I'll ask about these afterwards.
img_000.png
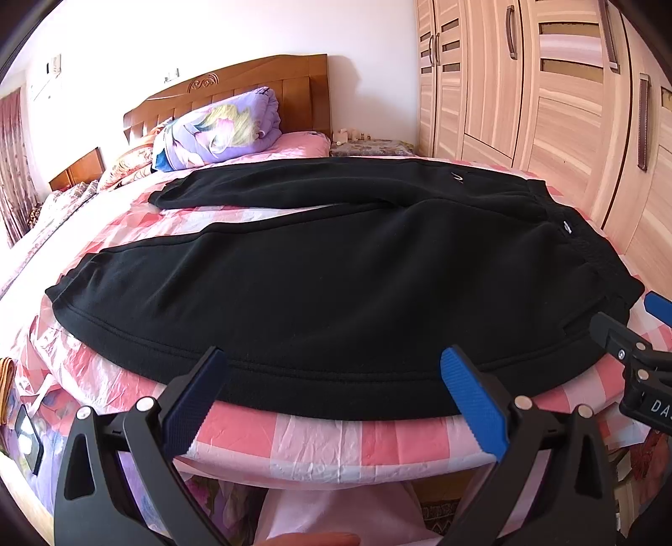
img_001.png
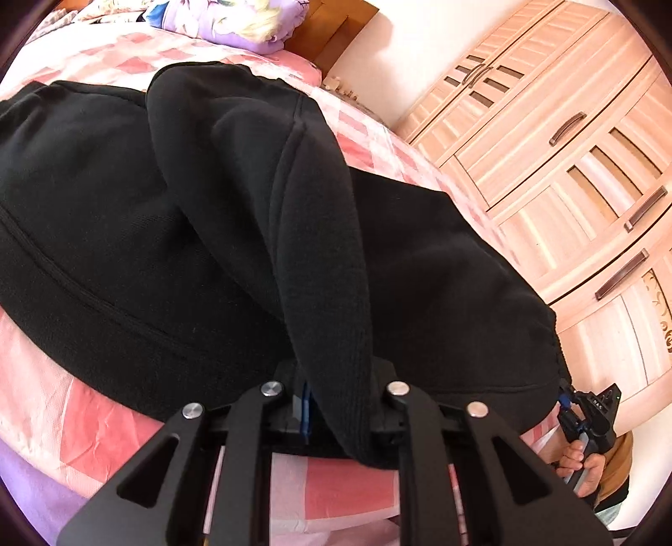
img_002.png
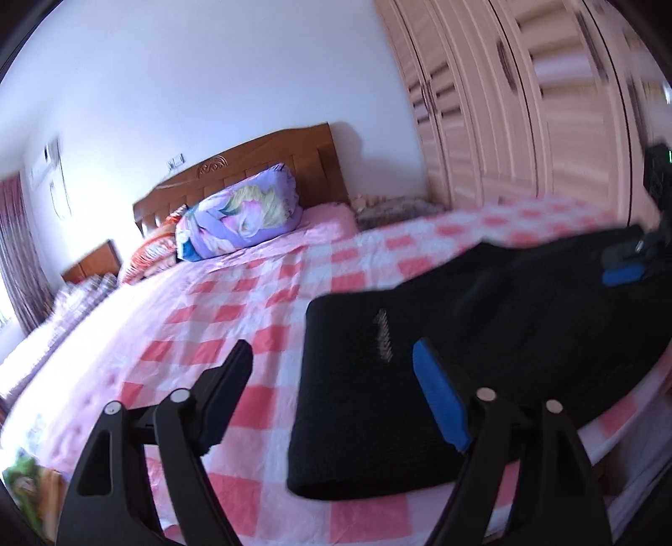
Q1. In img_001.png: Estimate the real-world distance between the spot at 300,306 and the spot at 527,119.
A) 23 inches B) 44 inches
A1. B) 44 inches

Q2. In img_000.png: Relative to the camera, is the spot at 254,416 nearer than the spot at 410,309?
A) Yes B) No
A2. A) Yes

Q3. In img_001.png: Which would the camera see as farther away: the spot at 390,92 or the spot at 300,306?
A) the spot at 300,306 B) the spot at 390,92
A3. B) the spot at 390,92

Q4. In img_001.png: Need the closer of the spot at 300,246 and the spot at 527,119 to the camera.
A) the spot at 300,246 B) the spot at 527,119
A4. A) the spot at 300,246

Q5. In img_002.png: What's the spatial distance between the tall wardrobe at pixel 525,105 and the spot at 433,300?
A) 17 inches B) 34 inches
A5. B) 34 inches

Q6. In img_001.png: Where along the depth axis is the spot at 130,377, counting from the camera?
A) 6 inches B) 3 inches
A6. B) 3 inches

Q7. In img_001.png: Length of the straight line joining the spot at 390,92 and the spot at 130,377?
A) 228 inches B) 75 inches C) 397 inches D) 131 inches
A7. B) 75 inches

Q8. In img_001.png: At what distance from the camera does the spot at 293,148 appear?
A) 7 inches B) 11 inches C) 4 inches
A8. C) 4 inches

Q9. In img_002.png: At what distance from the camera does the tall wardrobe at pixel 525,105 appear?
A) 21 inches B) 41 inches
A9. A) 21 inches

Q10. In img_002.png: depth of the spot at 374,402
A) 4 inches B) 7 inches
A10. B) 7 inches

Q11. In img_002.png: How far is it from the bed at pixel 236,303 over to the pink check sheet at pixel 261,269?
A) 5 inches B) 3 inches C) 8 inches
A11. A) 5 inches

